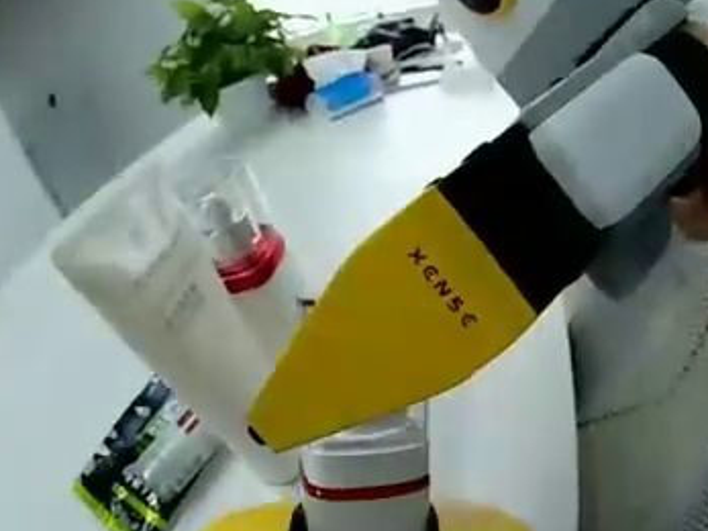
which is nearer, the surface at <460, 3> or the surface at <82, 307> the surface at <460, 3>
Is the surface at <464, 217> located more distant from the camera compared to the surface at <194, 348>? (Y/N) N
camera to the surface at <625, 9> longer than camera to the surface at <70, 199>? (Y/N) N
